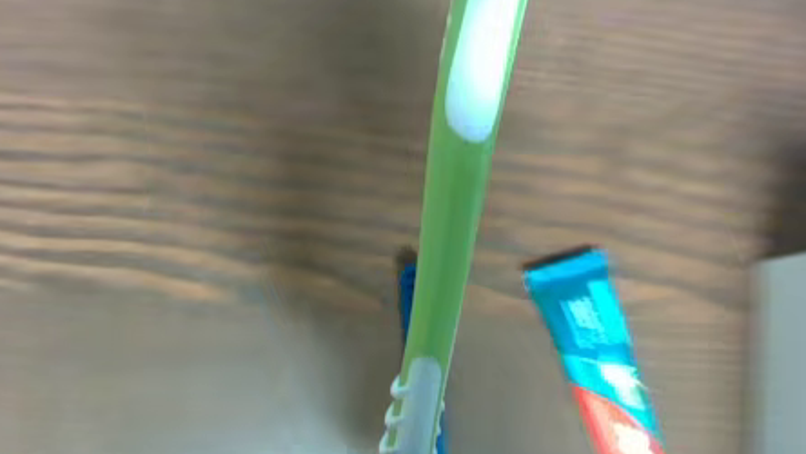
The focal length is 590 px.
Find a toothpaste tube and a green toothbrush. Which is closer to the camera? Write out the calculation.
Toothpaste tube: pixel (567, 278), depth ≈ 24.4 cm
Green toothbrush: pixel (487, 13), depth ≈ 8.0 cm
Comparison: 8.0 < 24.4
Answer: green toothbrush
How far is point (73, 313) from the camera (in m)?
0.238
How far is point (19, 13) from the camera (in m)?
0.245
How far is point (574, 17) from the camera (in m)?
0.259
